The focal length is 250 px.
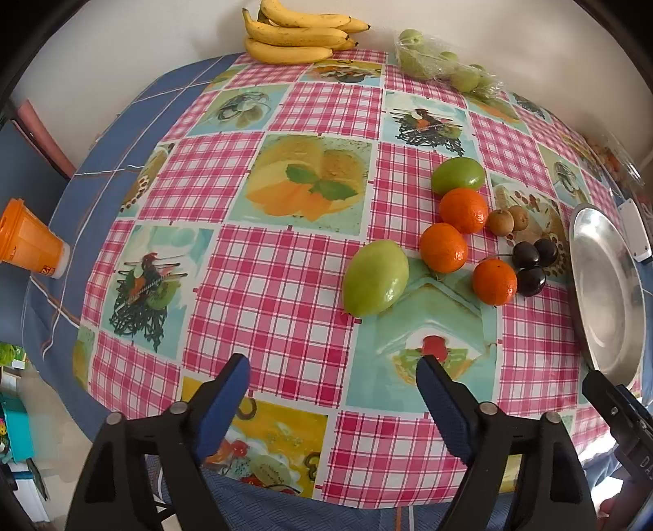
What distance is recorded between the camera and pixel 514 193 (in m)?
0.209

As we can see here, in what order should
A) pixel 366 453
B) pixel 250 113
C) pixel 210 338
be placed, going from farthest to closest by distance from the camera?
pixel 250 113 > pixel 210 338 > pixel 366 453

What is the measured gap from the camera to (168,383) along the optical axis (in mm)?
160

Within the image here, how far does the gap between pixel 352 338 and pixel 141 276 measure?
199 millimetres

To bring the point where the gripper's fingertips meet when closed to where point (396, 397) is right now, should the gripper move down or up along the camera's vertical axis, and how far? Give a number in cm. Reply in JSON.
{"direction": "down", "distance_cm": 4.0}

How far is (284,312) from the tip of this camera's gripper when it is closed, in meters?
0.059

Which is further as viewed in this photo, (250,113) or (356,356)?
(250,113)

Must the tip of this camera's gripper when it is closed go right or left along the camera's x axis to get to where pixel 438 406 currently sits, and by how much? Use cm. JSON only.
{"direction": "right", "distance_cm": 4.1}

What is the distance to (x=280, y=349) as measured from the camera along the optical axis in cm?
16.8

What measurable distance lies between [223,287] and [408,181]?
187 millimetres

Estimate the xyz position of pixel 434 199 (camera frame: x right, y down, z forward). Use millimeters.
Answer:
(94, -81, 205)

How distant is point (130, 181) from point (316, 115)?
254mm

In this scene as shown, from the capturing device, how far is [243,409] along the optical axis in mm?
155

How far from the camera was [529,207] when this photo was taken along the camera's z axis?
204 millimetres

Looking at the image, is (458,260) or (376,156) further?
(376,156)

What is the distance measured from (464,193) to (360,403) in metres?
0.174

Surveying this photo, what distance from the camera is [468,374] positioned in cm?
15.9

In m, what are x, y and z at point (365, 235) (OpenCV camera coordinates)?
(0.027, -0.041, 0.194)

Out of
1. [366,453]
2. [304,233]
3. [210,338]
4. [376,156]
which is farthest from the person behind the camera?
[376,156]

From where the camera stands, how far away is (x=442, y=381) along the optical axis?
8.4cm

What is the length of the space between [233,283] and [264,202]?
0.253ft

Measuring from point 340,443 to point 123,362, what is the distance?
0.658 ft

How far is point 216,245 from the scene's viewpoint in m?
0.195

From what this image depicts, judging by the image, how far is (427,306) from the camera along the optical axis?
0.176 metres

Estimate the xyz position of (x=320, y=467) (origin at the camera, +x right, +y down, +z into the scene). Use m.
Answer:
(-0.007, 0.123, 0.141)

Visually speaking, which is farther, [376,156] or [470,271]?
[376,156]

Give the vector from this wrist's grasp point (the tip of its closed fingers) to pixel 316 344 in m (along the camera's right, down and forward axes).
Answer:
(-0.010, 0.004, 0.039)
